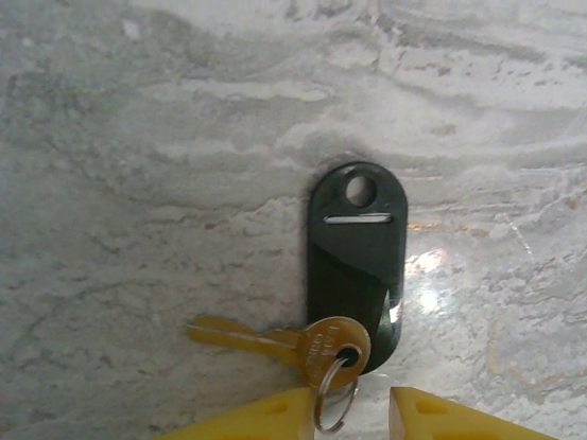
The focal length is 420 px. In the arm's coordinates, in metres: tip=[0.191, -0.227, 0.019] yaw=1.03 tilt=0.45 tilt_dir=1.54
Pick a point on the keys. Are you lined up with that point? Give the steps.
Keys: at (321, 347)
Going straight down, the gripper lands at: (338, 393)
Error right in the image ≈ -0.006 m
Error up in the image ≈ 0.015 m
Image right, in the arm's axes = (cos(yaw), sin(yaw)) = (cos(1.03), sin(1.03)) = (0.515, 0.857)
Image up, in the arm's axes = (-sin(yaw), cos(yaw)) = (-0.857, 0.515)
Move = error right × image right + error up × image up = -0.006 × (0.515, 0.857) + 0.015 × (-0.857, 0.515) = (-0.016, 0.003) m
Target = tip + move = (0.191, -0.227) + (-0.016, 0.003) = (0.175, -0.224) m
Length of the move = √((-0.016)² + 0.003²) = 0.016 m
Lined up (within 0.02 m)? 0.016 < 0.02, so yes
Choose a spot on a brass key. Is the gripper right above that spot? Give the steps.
Brass key: at (266, 337)
Going straight down, the gripper lands at: (338, 393)
Error right in the image ≈ -0.017 m
Error up in the image ≈ 0.018 m
Image right, in the arm's axes = (cos(yaw), sin(yaw)) = (cos(1.03), sin(1.03)) = (0.515, 0.857)
Image up, in the arm's axes = (-sin(yaw), cos(yaw)) = (-0.857, 0.515)
Move = error right × image right + error up × image up = -0.017 × (0.515, 0.857) + 0.018 × (-0.857, 0.515) = (-0.024, -0.005) m
Target = tip + move = (0.191, -0.227) + (-0.024, -0.005) = (0.167, -0.232) m
Length of the move = √((-0.024)² + (-0.005)²) = 0.025 m
Lined up (within 0.02 m)? 0.025 ≥ 0.02, so no
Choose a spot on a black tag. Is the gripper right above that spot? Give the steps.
Black tag: at (355, 249)
Going straight down, the gripper lands at: (338, 393)
Error right in the image ≈ 0.003 m
Error up in the image ≈ 0.036 m
Image right, in the arm's axes = (cos(yaw), sin(yaw)) = (cos(1.03), sin(1.03)) = (0.515, 0.857)
Image up, in the arm's axes = (-sin(yaw), cos(yaw)) = (-0.857, 0.515)
Move = error right × image right + error up × image up = 0.003 × (0.515, 0.857) + 0.036 × (-0.857, 0.515) = (-0.029, 0.021) m
Target = tip + move = (0.191, -0.227) + (-0.029, 0.021) = (0.162, -0.206) m
Length of the move = √((-0.029)² + 0.021²) = 0.036 m
Lined up (within 0.02 m)? 0.036 ≥ 0.02, so no
